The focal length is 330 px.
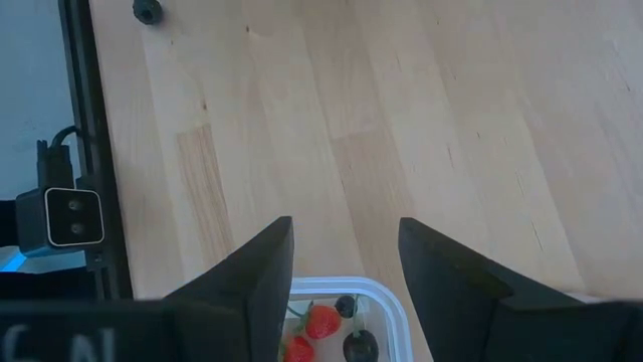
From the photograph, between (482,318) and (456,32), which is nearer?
(482,318)

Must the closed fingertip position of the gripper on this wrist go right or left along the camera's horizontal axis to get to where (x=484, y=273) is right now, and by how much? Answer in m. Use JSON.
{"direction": "right", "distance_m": 0.023}

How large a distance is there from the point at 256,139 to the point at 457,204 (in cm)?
16.2

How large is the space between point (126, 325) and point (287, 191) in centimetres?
22.0

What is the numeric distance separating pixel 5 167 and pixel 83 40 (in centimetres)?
13.5

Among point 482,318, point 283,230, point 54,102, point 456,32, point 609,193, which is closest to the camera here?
point 482,318

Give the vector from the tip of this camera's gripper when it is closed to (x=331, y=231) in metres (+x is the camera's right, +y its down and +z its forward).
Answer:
(-0.004, 0.019, 0.137)

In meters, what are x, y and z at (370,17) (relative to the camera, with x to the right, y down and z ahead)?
(0.039, -0.132, 0.261)

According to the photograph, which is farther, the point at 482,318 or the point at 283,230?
the point at 283,230

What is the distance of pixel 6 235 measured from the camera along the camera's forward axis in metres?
0.227

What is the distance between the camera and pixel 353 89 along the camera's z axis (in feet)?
0.841

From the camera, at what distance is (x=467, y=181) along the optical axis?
0.770 feet

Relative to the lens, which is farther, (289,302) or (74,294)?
(74,294)

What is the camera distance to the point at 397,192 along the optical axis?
24.2 centimetres

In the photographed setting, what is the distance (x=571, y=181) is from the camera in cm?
22.3

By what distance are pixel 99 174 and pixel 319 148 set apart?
18.8cm

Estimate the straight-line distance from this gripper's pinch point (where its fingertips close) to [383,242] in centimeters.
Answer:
13.7

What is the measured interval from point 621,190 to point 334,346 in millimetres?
224

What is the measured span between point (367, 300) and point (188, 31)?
0.269 meters

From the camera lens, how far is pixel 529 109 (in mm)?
234

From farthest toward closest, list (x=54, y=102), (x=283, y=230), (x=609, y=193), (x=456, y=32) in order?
(x=54, y=102), (x=456, y=32), (x=609, y=193), (x=283, y=230)

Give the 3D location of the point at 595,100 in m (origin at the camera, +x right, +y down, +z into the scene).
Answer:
(0.193, -0.057, 0.227)

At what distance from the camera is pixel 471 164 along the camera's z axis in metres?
0.236

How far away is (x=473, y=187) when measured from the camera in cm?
23.3

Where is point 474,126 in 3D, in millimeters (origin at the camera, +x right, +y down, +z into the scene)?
(113, -41, 239)

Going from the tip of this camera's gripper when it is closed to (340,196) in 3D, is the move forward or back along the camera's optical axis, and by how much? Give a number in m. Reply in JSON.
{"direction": "forward", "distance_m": 0.139}

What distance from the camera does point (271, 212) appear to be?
0.836 ft
